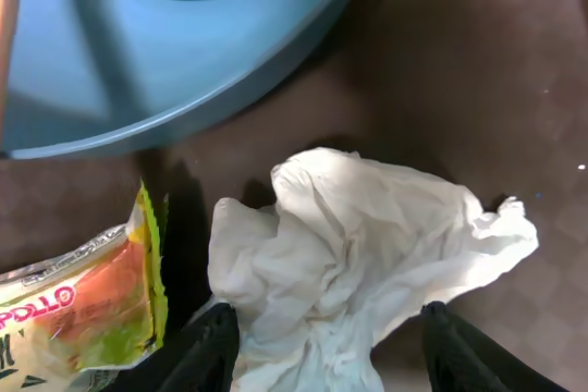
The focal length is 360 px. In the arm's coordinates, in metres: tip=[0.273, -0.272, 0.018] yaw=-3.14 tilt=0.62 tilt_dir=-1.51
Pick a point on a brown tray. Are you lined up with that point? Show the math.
Brown tray: at (585, 163)
Going straight down, the gripper lands at: (323, 319)
Offset right in the picture: about 0.088 m
Offset up in the picture: about 0.049 m
Picture right, in the arm's axes = (cos(yaw), sin(yaw)) = (cos(-3.14), sin(-3.14)) = (-1.000, -0.002)
Picture up, in the arm's axes = (-sin(yaw), cos(yaw)) = (0.002, -1.000)
Move = offset right * picture right + offset up * picture up = 0.088 * (-1.000, -0.002) + 0.049 * (0.002, -1.000) = (-0.088, -0.049) m
New position = tip + move = (0.273, -0.272) + (-0.088, -0.049) = (0.185, -0.321) m
Distance to move = sqrt((-0.088)^2 + (-0.049)^2) = 0.101 m
Lined up (within 0.02 m)? 0.101 >= 0.02, so no
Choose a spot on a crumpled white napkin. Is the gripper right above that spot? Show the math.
Crumpled white napkin: at (355, 256)
Going straight down, the gripper lands at: (323, 319)
Offset right in the picture: about 0.009 m
Offset up in the picture: about 0.017 m
Picture right, in the arm's axes = (cos(yaw), sin(yaw)) = (cos(-3.14), sin(-3.14)) = (-1.000, -0.002)
Picture up, in the arm's axes = (-sin(yaw), cos(yaw)) = (0.002, -1.000)
Move = offset right * picture right + offset up * picture up = 0.009 * (-1.000, -0.002) + 0.017 * (0.002, -1.000) = (-0.009, -0.017) m
New position = tip + move = (0.273, -0.272) + (-0.009, -0.017) = (0.264, -0.289) m
Distance to move = sqrt((-0.009)^2 + (-0.017)^2) = 0.019 m
Lined up (within 0.02 m)? 0.019 < 0.02, so yes
